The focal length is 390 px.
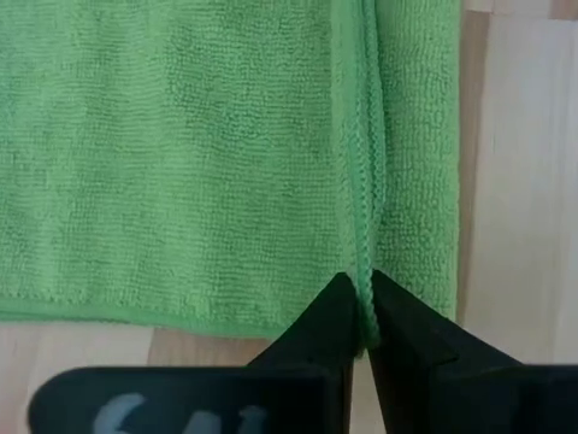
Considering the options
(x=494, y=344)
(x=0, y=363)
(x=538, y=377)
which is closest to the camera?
(x=538, y=377)

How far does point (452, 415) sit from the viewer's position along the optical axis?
48 mm

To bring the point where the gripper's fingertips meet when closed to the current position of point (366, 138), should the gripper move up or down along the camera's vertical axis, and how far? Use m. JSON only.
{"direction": "up", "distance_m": 0.045}

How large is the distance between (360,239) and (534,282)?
0.208 ft

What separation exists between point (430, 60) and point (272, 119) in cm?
5.7

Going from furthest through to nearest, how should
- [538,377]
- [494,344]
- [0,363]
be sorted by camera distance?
[0,363] > [494,344] > [538,377]

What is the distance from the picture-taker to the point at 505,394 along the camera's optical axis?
3.6 cm

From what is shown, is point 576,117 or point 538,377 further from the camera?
point 576,117

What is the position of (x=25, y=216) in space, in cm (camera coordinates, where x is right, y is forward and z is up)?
(-9.7, 15.1, 0.0)

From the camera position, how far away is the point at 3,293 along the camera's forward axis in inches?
5.90

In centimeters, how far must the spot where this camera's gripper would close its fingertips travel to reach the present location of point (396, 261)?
2.0

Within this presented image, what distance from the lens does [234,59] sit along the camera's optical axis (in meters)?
0.143

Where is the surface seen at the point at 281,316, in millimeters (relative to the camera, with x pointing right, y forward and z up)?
(-2, 131, -33)

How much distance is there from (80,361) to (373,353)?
0.116m

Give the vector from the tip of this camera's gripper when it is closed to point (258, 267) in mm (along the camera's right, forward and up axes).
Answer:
(-29, 27, 3)

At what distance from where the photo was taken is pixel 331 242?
0.130 m

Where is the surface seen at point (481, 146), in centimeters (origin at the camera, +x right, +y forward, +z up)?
(6.7, 13.2, 2.5)

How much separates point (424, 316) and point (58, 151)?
143mm

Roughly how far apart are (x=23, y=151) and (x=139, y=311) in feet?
0.248

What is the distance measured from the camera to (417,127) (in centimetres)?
12.4

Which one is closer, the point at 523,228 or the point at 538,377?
the point at 538,377

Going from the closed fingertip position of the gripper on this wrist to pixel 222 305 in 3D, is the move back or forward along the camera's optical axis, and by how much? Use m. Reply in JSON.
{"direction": "forward", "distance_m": 0.028}

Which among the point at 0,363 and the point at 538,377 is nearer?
the point at 538,377

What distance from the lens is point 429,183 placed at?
122mm

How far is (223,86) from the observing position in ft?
0.469

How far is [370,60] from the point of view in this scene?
0.418ft

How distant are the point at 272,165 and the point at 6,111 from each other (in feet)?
0.348
